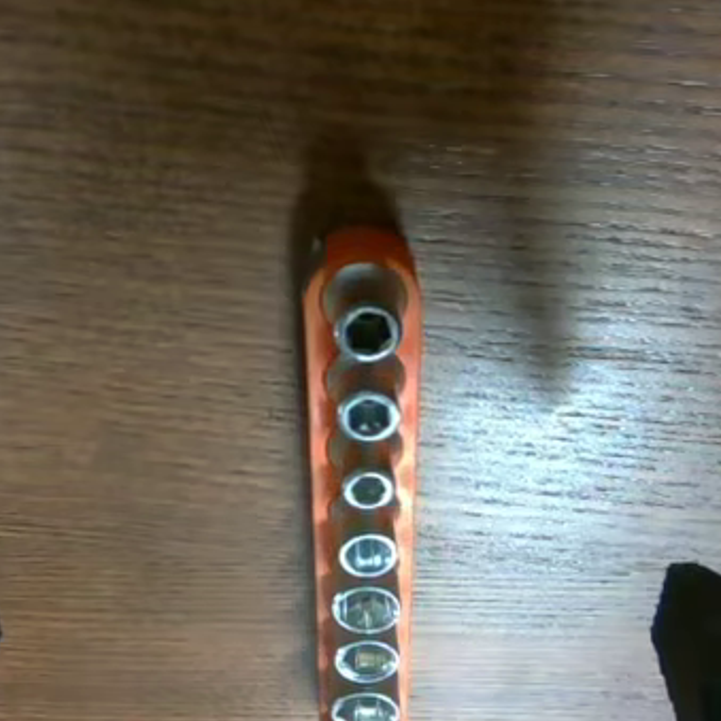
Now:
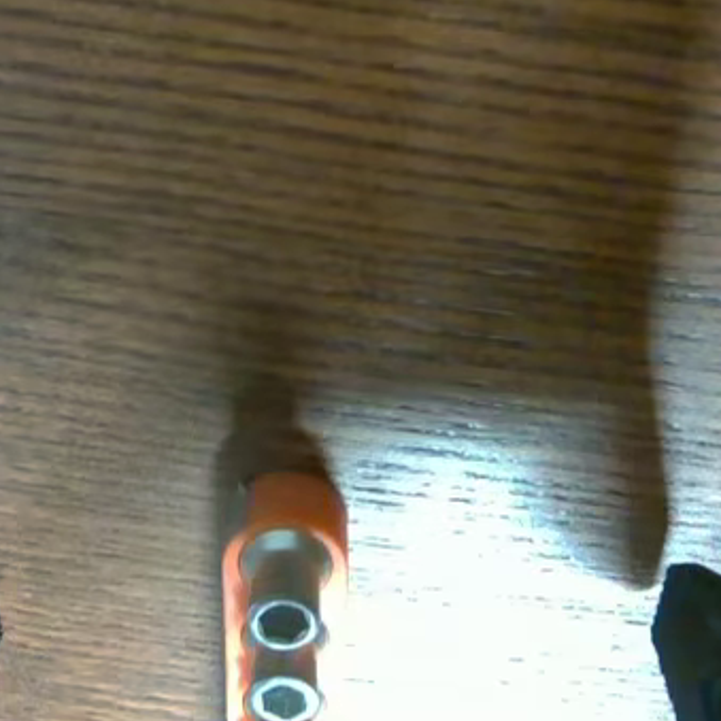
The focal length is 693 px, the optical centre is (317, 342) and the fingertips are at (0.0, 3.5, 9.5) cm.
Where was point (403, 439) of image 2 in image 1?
[470, 186]
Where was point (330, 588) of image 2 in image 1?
[407, 317]
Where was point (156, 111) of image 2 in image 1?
out of view
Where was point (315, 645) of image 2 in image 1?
[396, 356]
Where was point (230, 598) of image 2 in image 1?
[313, 345]
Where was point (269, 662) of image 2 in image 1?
[355, 376]
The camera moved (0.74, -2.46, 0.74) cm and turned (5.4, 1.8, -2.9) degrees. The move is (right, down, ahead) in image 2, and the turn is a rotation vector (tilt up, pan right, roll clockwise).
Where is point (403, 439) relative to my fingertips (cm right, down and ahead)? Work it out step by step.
Match in image 1: (470, 186)
Lens distortion: small
Without the rotation = (470, 186) rotated by (-5.4, -1.8, 2.9) degrees = (451, 261)
Disparity in y = 261 - 439 = -178 px
Pixels from centre = 261 - 342 = -81 px
Depth = (focal length · move down - pixels from centre · move ahead) / disparity = (693 · (-2.46) - (-81) · 0.74) / (-178) = (-1704.78 - (-59.94)) / (-178) = -1644.84 / (-178) = 9.2 cm
Right of the camera = (x - centre x) · depth / focal length = (403 - 317) · 9.2 / 693 = 1.1 cm
Down from the camera = (y - centre y) · depth / focal length = (439 - 342) · 9.2 / 693 = 1.3 cm
Offset = (right, down, depth) - fingertips = (1.1, 1.3, 9.2) - (0.0, 3.5, 9.5) = (1.1, -2.2, -0.3) cm
Would the fingertips close on that exact spot? no
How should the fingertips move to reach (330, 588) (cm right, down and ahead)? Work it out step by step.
Match in image 1: (407, 317)
Lens distortion: small
Without the rotation = (407, 317) rotated by (-5.4, -1.8, 2.9) degrees = (385, 386)
Disparity in y = 386 - 588 = -202 px
Pixels from centre = 386 - 342 = 44 px
Depth = (focal length · move down - pixels from centre · move ahead) / disparity = (693 · (-2.46) - 44 · 0.74) / (-202) = (-1704.78 - 32.56) / (-202) = -1737.34 / (-202) = 8.6 cm
Right of the camera = (x - centre x) · depth / focal length = (330 - 317) · 8.6 / 693 = 0.2 cm
Down from the camera = (y - centre y) · depth / focal length = (588 - 342) · 8.6 / 693 = 3.1 cm
Offset = (right, down, depth) - fingertips = (0.2, 3.1, 8.6) - (0.0, 3.5, 9.5) = (0.2, -0.4, -0.9) cm
Would the fingertips close on that exact spot? yes
